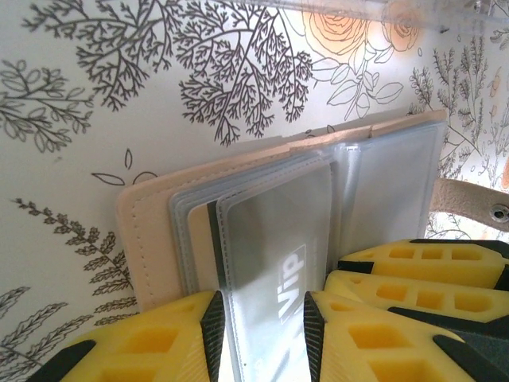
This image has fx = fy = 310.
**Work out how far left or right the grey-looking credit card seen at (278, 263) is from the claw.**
Right: 0.6 cm.

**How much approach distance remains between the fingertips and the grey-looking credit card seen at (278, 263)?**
Approximately 1.7 cm.

